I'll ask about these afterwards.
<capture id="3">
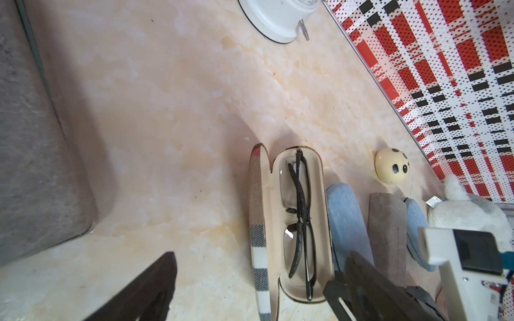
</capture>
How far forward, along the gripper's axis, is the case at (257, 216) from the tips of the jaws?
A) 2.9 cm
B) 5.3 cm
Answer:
B
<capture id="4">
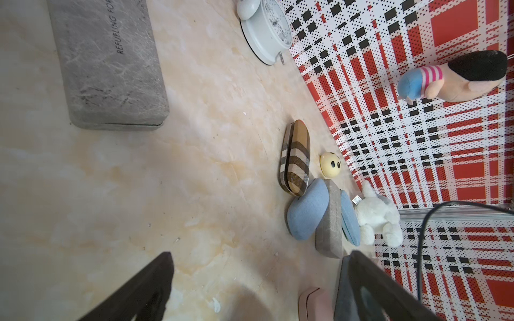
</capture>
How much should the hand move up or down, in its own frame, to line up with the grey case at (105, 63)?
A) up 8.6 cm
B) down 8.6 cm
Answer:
A
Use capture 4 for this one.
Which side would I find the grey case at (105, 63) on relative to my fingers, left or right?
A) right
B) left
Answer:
B
